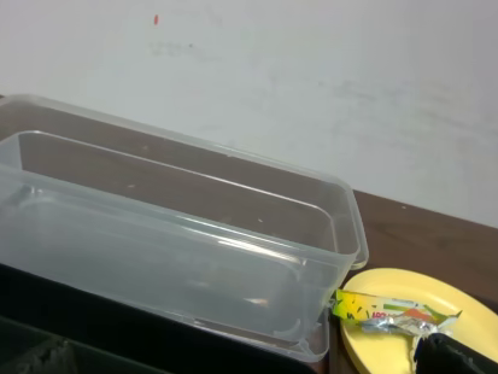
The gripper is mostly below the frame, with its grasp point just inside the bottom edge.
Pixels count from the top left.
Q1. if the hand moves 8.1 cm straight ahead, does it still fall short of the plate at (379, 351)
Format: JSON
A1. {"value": true}

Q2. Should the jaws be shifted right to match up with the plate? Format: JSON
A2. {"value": true}

